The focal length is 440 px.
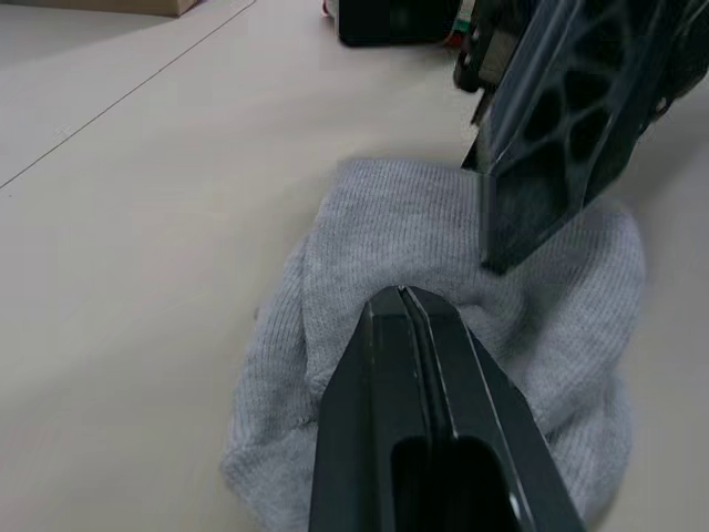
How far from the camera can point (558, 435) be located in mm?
81

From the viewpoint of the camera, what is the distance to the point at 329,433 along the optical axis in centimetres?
6.2

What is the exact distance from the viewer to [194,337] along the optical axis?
115 mm

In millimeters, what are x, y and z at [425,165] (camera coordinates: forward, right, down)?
(127, 22, -29)

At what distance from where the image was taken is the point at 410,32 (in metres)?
0.145

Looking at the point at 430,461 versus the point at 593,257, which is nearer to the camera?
the point at 430,461

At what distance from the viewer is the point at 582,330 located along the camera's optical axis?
0.086 m

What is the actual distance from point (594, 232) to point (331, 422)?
0.251ft

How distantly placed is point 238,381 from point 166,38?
0.322m

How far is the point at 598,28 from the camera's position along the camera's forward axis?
0.255 feet

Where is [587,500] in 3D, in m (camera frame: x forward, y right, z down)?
(0.076, 0.042, 0.041)

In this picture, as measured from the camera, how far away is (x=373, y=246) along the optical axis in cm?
11.0

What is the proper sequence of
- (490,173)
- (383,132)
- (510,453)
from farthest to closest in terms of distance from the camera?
(383,132) → (490,173) → (510,453)

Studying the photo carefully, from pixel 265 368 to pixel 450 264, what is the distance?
49mm

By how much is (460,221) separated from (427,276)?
0.064 ft

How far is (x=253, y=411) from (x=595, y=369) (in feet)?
0.218

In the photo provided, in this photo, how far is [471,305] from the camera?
0.334 ft

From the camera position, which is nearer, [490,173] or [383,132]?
[490,173]

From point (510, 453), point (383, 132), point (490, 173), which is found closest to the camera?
point (510, 453)

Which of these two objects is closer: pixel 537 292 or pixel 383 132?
pixel 537 292

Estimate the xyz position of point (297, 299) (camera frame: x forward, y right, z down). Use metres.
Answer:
(0.104, -0.013, 0.008)

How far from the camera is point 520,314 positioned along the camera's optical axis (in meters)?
0.099

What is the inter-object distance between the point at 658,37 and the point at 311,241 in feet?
0.279
